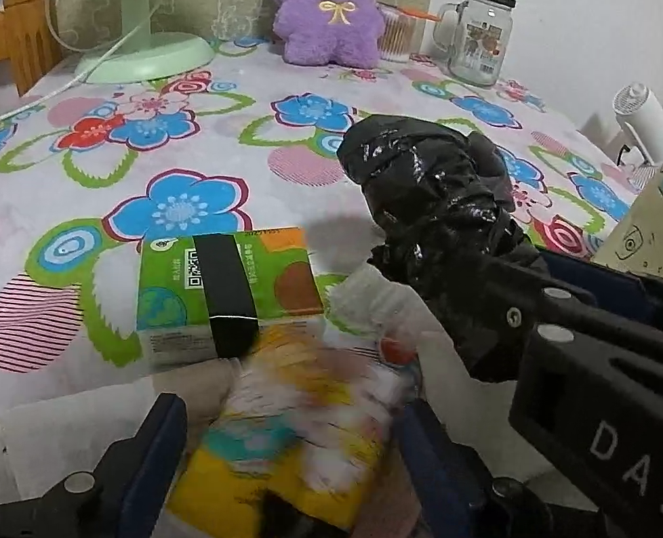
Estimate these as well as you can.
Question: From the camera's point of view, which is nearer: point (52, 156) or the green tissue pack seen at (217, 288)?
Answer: The green tissue pack seen at (217, 288).

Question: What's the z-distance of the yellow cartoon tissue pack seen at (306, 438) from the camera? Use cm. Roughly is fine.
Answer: 10 centimeters.

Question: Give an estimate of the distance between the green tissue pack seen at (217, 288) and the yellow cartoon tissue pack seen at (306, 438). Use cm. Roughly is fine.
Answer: 7 centimeters.

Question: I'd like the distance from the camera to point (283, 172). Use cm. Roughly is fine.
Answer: 27 centimeters.

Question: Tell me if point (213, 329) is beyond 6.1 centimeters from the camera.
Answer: Yes.

